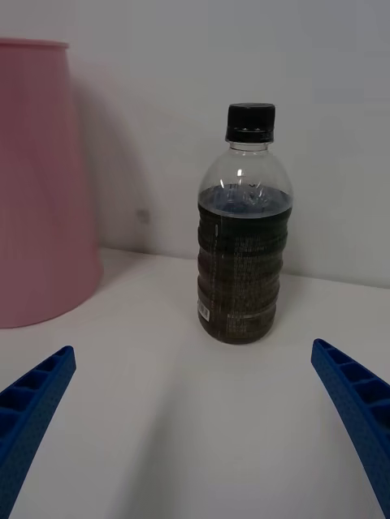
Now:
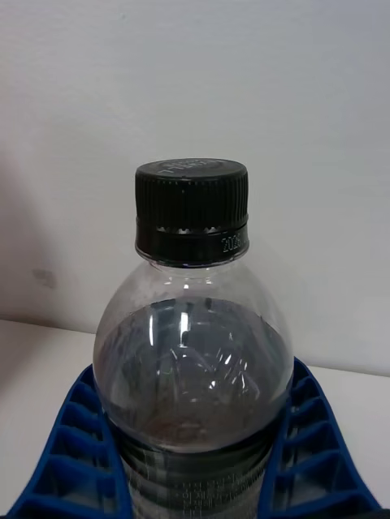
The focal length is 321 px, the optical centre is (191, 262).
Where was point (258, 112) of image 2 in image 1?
[269, 96]
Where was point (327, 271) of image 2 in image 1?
[325, 199]
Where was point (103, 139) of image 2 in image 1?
[184, 119]
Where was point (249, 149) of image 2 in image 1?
hidden
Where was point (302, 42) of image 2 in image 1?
[289, 56]
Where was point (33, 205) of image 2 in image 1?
[142, 164]
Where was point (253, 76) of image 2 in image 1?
[264, 76]
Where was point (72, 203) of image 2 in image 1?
[164, 161]
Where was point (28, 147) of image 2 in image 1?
[144, 128]
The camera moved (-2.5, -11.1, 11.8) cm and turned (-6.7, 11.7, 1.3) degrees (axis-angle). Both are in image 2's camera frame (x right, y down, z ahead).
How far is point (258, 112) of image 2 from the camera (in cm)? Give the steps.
Match in image 1: (269, 96)
Lens distortion: small
Corrected for the turn = (269, 96) rotated by (6.7, -11.7, -1.3) degrees = (201, 50)
Shift in y = 50 - 112 = -62 px
Pixels from centre = 50 - 262 = -212 px
Depth = (focal length * move down - pixels from centre * move ahead) / shift = (321 * (-11.1) - (-212) * 11.8) / (-62) = (-3563.1 - (-2501.6)) / (-62) = -1061.5 / (-62) = 17.1 cm
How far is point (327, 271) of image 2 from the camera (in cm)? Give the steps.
Match in image 1: (325, 199)
Lens distortion: small
Corrected for the turn = (325, 199) rotated by (6.7, -11.7, -1.3) degrees = (254, 162)
Shift in y = 162 - 271 = -109 px
Pixels from centre = 162 - 262 = -100 px
Depth = (focal length * move down - pixels from centre * move ahead) / shift = (321 * (-11.1) - (-100) * 11.8) / (-109) = (-3563.1 - (-1180)) / (-109) = -2383.1 / (-109) = 21.9 cm
